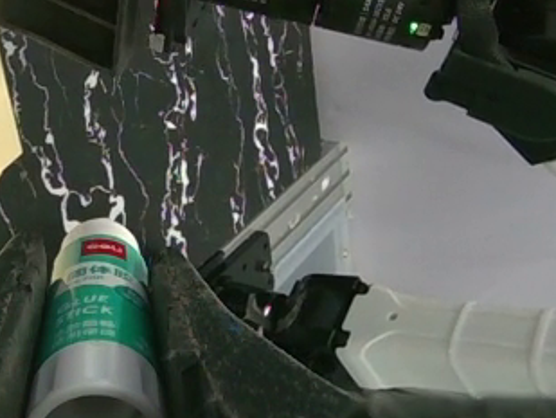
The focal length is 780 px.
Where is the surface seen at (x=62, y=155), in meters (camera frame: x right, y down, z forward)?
(-0.145, -0.035, 0.509)

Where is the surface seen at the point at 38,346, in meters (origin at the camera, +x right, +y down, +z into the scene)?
(-0.035, 0.021, 0.113)

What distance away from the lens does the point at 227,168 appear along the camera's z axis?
70.6 centimetres

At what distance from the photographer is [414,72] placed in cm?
83.0

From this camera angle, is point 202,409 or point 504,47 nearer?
point 202,409

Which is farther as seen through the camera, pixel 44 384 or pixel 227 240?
pixel 227 240

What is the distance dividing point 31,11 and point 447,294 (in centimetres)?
70.4

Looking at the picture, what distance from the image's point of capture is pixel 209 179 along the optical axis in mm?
683

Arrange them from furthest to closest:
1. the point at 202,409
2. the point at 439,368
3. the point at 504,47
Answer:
the point at 439,368, the point at 504,47, the point at 202,409

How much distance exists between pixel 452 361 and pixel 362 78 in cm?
36.8

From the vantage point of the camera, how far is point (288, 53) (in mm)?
781

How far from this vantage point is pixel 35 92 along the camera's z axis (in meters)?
0.48

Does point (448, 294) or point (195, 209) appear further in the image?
point (448, 294)

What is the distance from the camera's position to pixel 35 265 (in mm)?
122

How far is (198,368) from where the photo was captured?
8.6cm

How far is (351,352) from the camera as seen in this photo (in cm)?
61.6

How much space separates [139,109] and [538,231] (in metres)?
0.47

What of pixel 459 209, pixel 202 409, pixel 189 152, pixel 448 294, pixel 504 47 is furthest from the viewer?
pixel 448 294

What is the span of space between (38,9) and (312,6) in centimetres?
12.4

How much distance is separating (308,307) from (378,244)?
33.5cm

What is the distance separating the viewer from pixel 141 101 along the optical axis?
1.908 ft

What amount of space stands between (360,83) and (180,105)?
28.7 centimetres

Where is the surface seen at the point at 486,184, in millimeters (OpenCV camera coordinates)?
(209, -27, 865)
